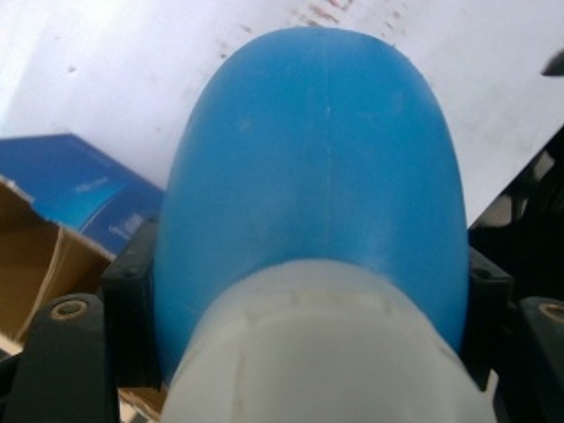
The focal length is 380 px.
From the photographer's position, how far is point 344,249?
0.07 metres

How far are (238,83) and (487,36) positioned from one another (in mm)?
360

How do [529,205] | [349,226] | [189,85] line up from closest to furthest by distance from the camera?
[349,226]
[189,85]
[529,205]

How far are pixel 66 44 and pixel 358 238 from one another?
39.7 centimetres

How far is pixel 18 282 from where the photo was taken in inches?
11.50

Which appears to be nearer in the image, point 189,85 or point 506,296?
point 506,296

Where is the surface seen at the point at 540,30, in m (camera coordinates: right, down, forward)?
(0.225, -0.159, 0.355)

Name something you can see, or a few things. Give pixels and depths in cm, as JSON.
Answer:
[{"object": "bottle", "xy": [314, 185], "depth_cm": 6.8}]

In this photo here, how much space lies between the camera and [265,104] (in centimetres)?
7.4

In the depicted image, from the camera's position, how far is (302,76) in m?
0.08

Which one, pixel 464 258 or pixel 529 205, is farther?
pixel 529 205

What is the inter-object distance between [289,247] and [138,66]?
35.5cm

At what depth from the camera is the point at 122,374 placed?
0.243 ft

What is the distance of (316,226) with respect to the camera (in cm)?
6.5

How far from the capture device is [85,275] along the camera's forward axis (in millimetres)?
333

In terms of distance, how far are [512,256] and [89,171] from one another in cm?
53.2

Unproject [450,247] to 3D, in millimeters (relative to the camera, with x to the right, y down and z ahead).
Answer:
(32, 7, 75)

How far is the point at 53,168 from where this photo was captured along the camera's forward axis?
0.930 ft
